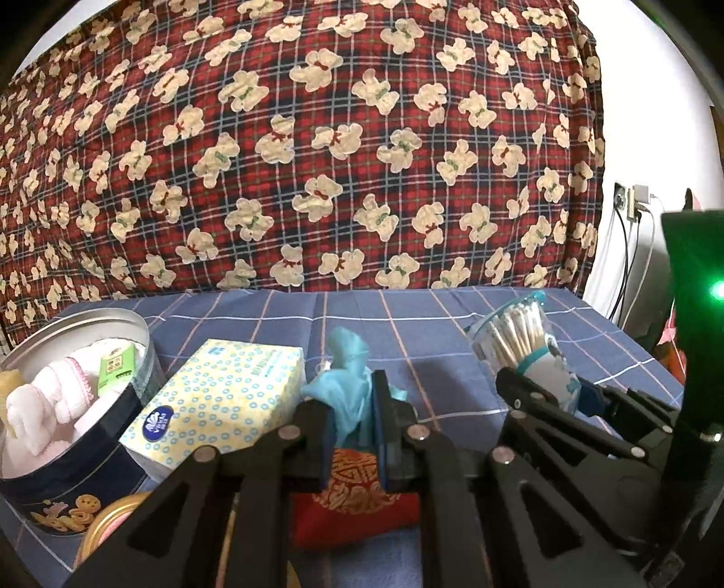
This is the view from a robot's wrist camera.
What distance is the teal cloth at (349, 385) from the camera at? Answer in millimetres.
102 millimetres
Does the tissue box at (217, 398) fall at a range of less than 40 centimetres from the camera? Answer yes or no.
yes
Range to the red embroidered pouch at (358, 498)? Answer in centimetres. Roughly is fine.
12 centimetres
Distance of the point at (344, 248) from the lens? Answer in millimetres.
442 millimetres
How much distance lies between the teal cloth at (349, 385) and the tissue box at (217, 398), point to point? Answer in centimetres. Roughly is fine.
10 centimetres
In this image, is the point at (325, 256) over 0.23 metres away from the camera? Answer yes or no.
yes
